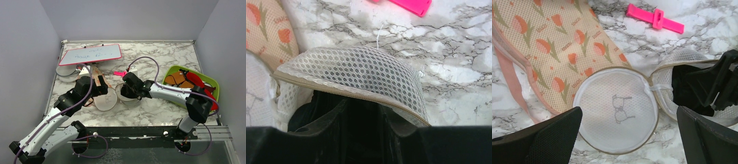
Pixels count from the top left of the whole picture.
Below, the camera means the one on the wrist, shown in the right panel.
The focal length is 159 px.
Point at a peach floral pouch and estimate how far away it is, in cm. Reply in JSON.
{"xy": [553, 47], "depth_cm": 29.7}
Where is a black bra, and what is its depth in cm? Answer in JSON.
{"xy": [679, 78], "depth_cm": 32.7}
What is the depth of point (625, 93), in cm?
29.9
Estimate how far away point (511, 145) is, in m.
0.064
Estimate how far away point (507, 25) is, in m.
0.257
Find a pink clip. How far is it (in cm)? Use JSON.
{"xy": [655, 18], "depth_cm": 38.7}
